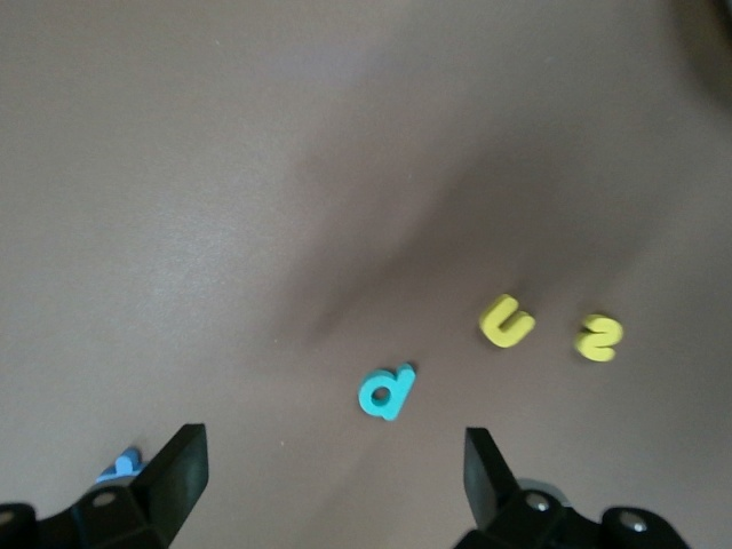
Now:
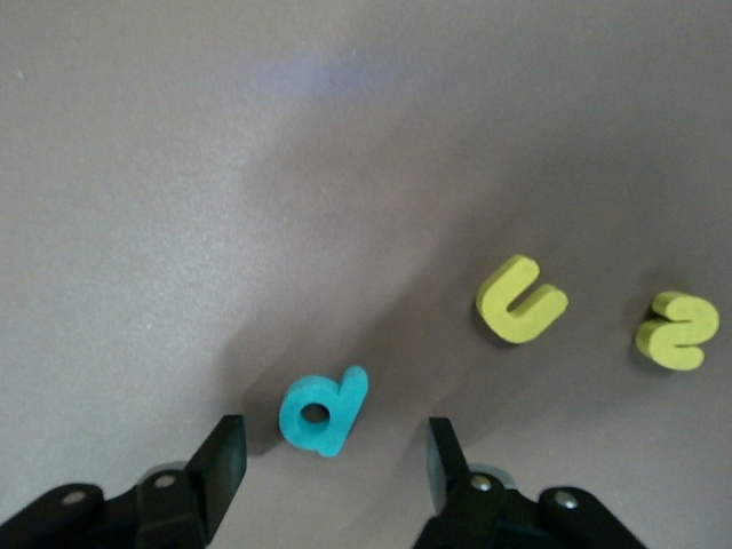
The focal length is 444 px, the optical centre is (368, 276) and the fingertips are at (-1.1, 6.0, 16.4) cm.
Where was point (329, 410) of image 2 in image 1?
[390, 391]
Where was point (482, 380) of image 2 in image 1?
[483, 370]
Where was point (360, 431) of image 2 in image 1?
[409, 403]
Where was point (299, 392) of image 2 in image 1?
[372, 380]
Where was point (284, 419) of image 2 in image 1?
[362, 396]
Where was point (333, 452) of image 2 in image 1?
[392, 417]
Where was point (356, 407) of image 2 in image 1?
[407, 389]
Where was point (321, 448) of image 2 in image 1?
[385, 415]
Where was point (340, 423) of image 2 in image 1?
[397, 399]
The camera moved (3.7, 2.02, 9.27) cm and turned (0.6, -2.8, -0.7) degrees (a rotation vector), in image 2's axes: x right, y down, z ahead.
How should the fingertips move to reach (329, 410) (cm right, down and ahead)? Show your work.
Match in image 1: (390, 391)
Lens distortion: small
With the camera's turn undone = (390, 391) rotated by (-0.6, 2.8, 0.7) degrees = (410, 397)
Parallax in x = 410 - 329 = 81 px
Pixels from centre = 410 - 368 = 42 px
Depth = (focal length * move right - pixels from centre * move ahead) / parallax = (444 * 3.7 - 42 * 9.27) / 81 = (1642.8 - 389.34) / 81 = 1253.46 / 81 = 15.5 cm
Right of the camera = (x - centre x) * depth / focal length = (329 - 368) * 15.5 / 444 = -1.4 cm
Down from the camera = (y - centre y) * depth / focal length = (410 - 276) * 15.5 / 444 = 4.7 cm
From the fingertips = (right, down, depth) - fingertips = (-1.4, 4.7, 15.5) - (-1.1, 6.0, 16.4) = (-0.3, -1.3, -0.9) cm
Would the fingertips close on that exact spot? maybe
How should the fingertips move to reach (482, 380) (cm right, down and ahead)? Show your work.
Match in image 1: (483, 370)
Lens distortion: small
With the camera's turn undone = (483, 370) rotated by (-0.6, 2.8, 0.7) degrees = (506, 378)
Parallax in x = 506 - 482 = 24 px
Pixels from centre = 506 - 368 = 138 px
Depth = (focal length * move right - pixels from centre * move ahead) / parallax = (444 * 3.7 - 138 * 9.27) / 24 = (1642.8 - 1279.26) / 24 = 363.54 / 24 = 15.1 cm
Right of the camera = (x - centre x) * depth / focal length = (482 - 368) * 15.1 / 444 = 3.9 cm
Down from the camera = (y - centre y) * depth / focal length = (380 - 276) * 15.1 / 444 = 3.5 cm
From the fingertips = (right, down, depth) - fingertips = (3.9, 3.5, 15.1) - (-1.1, 6.0, 16.4) = (5.0, -2.5, -1.3) cm
Would the fingertips close on that exact spot? no
